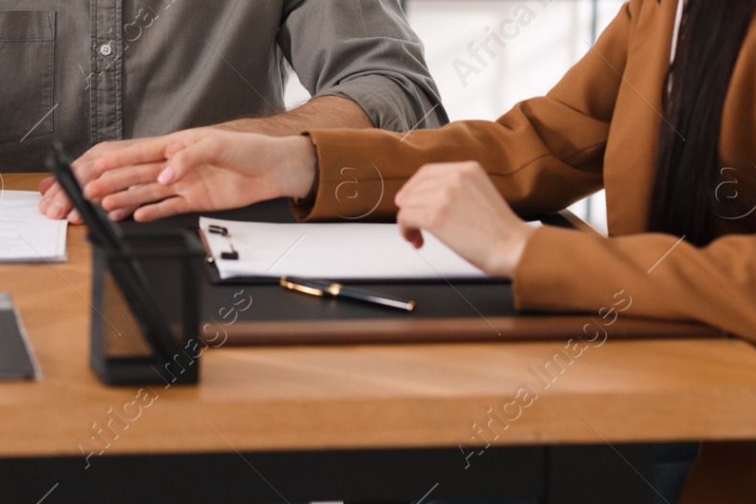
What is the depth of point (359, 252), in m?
2.794
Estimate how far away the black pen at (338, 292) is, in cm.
271.3
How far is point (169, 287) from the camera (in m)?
2.571
